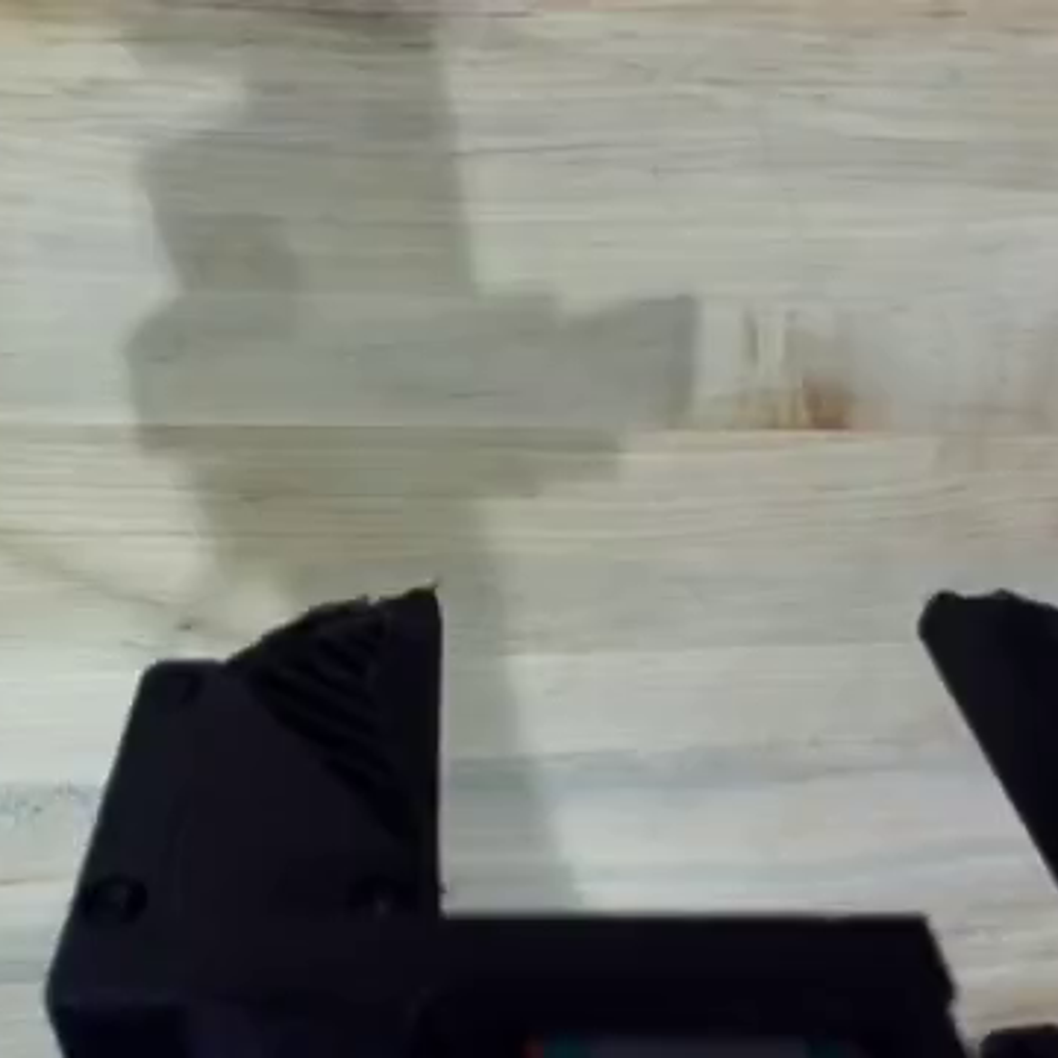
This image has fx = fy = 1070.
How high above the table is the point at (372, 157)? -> Approximately 0.0 centimetres
